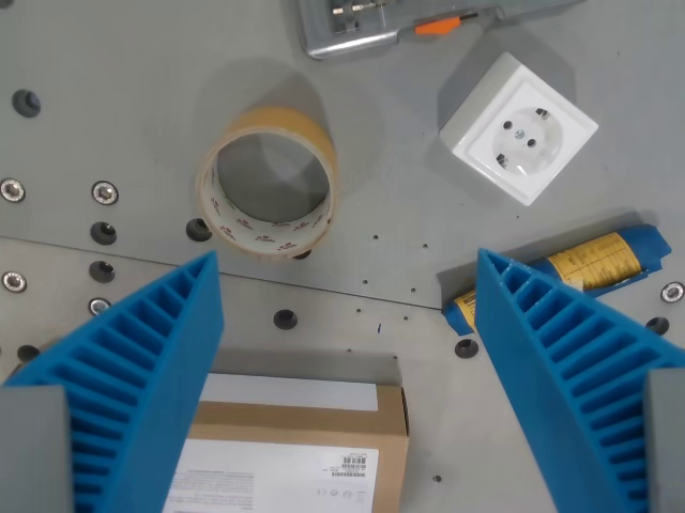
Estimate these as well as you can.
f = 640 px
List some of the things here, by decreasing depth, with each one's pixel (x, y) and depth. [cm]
- metal screw: [96, 306]; 48.0 cm
- metal screw: [13, 281]; 47.1 cm
- brown cardboard box: [385, 429]; 46.2 cm
- metal screw: [105, 192]; 44.1 cm
- metal screw: [12, 190]; 44.0 cm
- blue and yellow tube: [613, 261]; 43.5 cm
- tan tape roll: [256, 237]; 42.0 cm
- white power socket: [514, 129]; 39.0 cm

